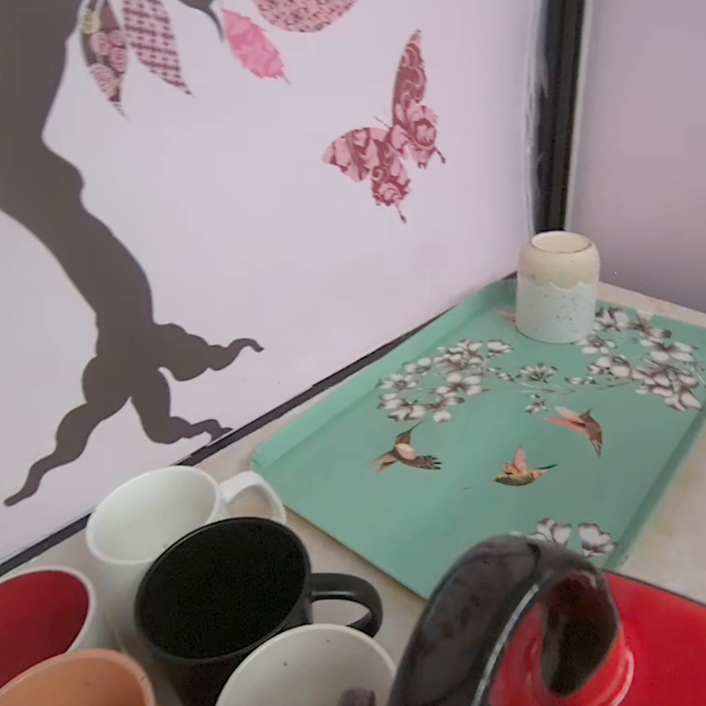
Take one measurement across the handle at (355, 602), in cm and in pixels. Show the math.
Real span: about 4.5 cm
Opposite edges: (313, 573), (381, 619)
Apparent span = sqrt((381 - 313)^2 + (619 - 573)^2) = 82 px
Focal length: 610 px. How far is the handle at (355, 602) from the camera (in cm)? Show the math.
Depth = focal length * real span / apparent span = 610 * 4.5 / 82 = 33.5 cm
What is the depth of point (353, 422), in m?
0.58
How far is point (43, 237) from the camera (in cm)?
46.0
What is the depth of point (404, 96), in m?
0.67
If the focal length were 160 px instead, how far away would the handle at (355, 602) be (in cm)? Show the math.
Depth = focal length * real span / apparent span = 160 * 4.5 / 82 = 8.8 cm
